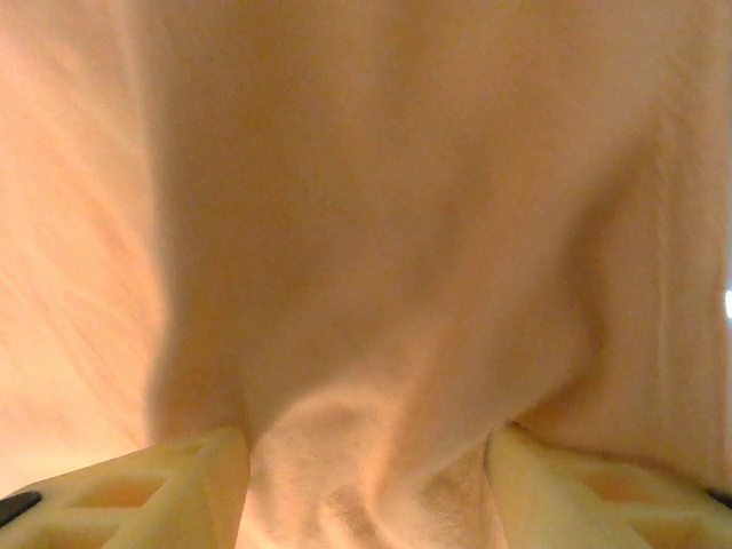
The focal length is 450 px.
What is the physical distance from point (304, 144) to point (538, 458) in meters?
0.067

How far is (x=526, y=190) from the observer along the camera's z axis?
0.231 feet

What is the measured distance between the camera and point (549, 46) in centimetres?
6.2

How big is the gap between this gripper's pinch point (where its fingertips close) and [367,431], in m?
0.004

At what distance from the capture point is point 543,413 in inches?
3.25

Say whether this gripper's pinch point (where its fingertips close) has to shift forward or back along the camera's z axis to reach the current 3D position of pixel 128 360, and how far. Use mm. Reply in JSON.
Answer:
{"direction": "forward", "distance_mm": 22}

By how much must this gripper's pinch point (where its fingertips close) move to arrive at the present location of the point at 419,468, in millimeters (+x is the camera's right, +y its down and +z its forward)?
(10, 5, 0)

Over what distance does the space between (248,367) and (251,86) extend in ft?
0.192

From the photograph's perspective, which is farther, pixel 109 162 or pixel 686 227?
pixel 109 162

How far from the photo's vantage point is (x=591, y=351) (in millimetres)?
76

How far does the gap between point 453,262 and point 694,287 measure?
0.037m

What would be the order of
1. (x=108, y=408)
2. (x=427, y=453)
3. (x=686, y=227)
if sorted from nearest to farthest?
(x=686, y=227)
(x=427, y=453)
(x=108, y=408)

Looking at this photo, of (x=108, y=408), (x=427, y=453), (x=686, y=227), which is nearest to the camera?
(x=686, y=227)

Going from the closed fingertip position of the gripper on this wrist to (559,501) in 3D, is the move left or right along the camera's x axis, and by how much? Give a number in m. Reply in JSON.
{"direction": "right", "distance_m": 0.027}

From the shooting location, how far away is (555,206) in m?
0.070

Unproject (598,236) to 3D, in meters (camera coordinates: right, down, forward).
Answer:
(0.036, -0.006, 0.070)

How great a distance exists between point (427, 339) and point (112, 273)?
76 millimetres

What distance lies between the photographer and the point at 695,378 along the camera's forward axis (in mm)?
72

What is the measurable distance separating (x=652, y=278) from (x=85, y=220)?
11.6 cm

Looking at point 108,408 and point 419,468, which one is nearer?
point 419,468

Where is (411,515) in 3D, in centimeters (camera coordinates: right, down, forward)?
(1.0, 5.4, 9.9)

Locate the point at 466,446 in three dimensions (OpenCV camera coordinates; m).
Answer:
(0.020, 0.034, 0.089)

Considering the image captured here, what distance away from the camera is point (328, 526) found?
11.0 centimetres

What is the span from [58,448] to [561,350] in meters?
0.155

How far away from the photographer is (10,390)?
0.140 m

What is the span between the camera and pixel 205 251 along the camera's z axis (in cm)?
9.5

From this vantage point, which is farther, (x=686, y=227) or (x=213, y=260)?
(x=213, y=260)
